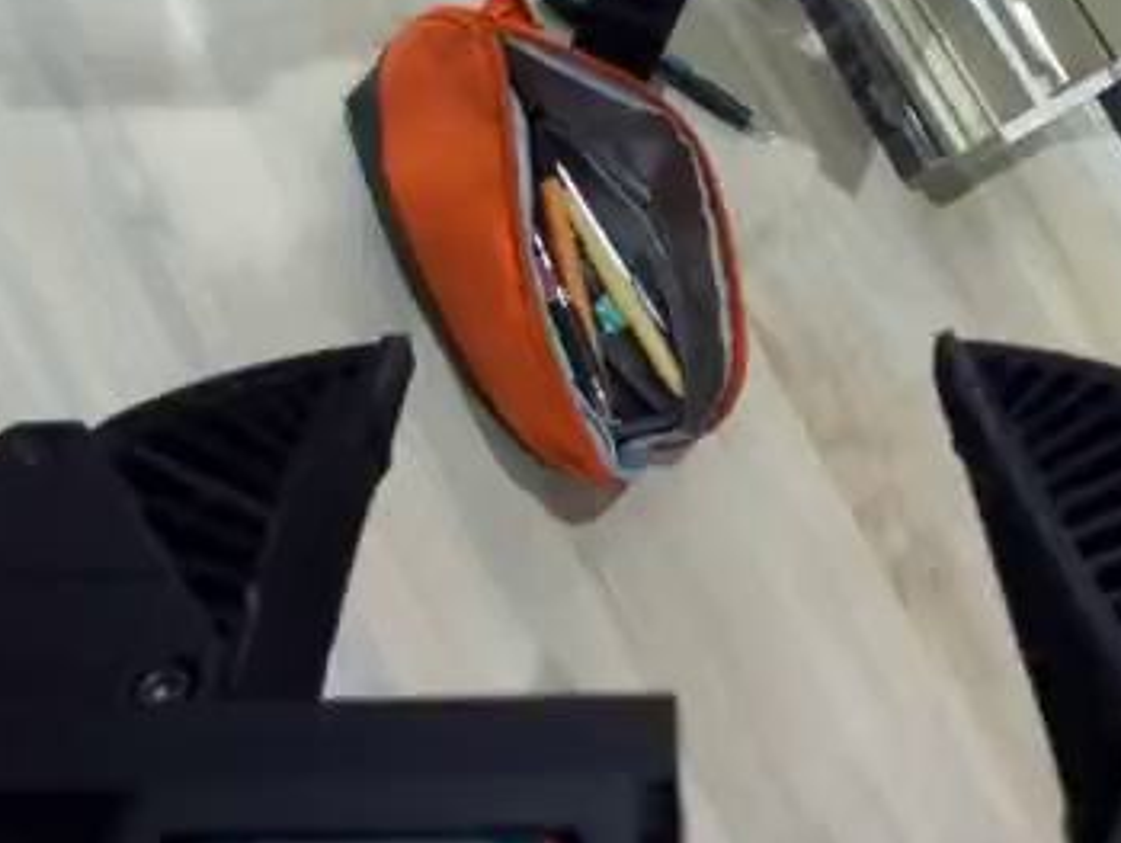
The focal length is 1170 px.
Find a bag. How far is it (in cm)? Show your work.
Location: (536, 171)
Opposite edges: (452, 7), (675, 454)
Apparent size = √((675 - 452)² + (454 - 7)²) = 500 px
Physical size ≈ 21.4 cm
Depth = focal length · physical size / apparent size = 1170 · 21.4 / 500 = 50.1 cm
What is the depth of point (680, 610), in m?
0.533
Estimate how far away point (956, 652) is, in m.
0.581
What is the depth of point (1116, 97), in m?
2.039
